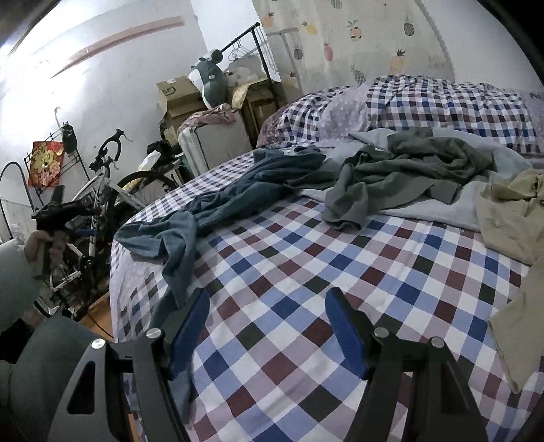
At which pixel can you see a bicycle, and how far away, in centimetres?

column 101, row 190, 108 centimetres

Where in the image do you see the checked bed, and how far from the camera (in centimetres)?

column 306, row 272, 25 centimetres

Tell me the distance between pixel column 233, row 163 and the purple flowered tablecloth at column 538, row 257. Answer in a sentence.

This image doesn't seem to have a purple flowered tablecloth in it.

